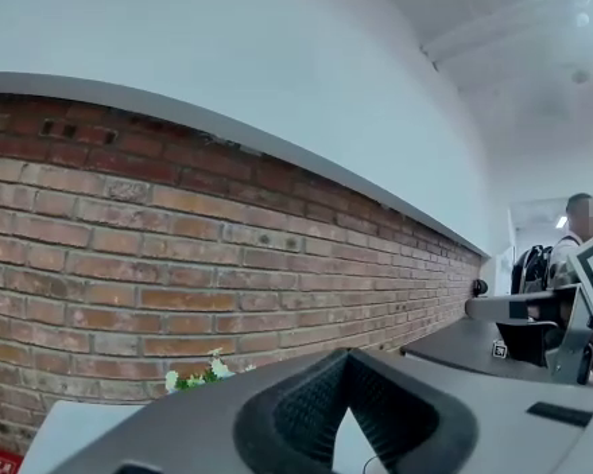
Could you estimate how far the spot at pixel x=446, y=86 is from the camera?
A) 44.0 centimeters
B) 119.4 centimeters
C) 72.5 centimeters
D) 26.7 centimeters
B)
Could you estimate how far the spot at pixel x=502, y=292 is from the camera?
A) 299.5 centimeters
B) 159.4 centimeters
B)
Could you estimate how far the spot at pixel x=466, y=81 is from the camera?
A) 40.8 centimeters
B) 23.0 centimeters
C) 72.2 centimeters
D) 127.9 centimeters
D)
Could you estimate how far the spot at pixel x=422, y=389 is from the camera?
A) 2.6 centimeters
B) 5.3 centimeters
B)
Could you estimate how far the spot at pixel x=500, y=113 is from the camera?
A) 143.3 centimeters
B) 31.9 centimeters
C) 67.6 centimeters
A)
